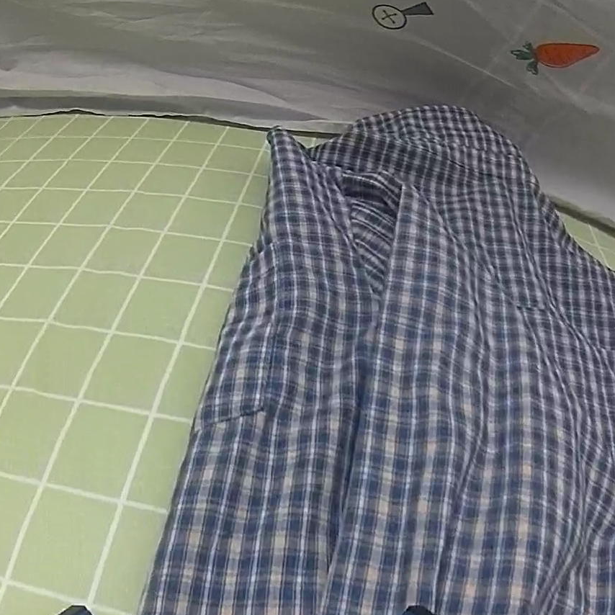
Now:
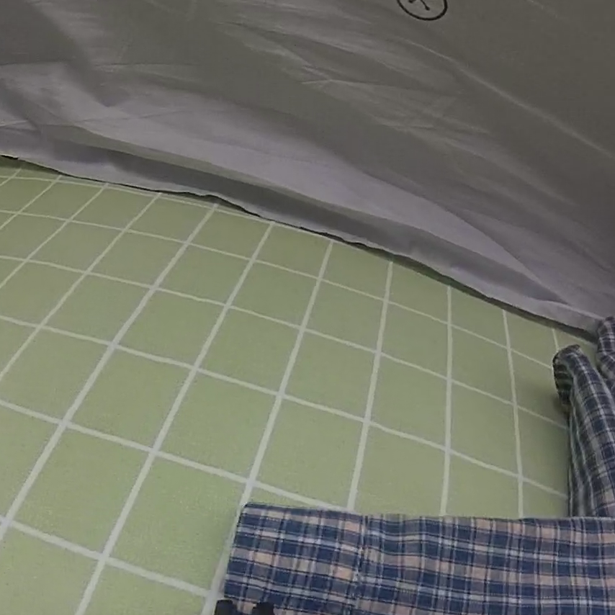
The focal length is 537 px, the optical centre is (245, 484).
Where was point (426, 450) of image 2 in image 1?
[170, 198]
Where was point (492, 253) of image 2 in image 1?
[262, 100]
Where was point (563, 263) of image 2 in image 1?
[320, 94]
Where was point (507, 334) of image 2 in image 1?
[266, 143]
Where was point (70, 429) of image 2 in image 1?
out of view
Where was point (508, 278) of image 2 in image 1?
[275, 113]
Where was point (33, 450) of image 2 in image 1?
out of view
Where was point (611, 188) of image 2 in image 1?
[332, 32]
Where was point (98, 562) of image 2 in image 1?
out of view
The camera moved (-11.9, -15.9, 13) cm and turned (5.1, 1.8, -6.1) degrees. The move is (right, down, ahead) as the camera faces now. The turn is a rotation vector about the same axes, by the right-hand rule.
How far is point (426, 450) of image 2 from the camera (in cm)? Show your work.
Same point in image 1: (170, 198)
Lens distortion: too large to triangulate
Depth by eye ≈ 21.8 cm
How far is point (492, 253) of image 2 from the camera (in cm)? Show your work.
Same point in image 1: (262, 100)
Lens distortion: too large to triangulate
Depth by eye ≈ 29.0 cm
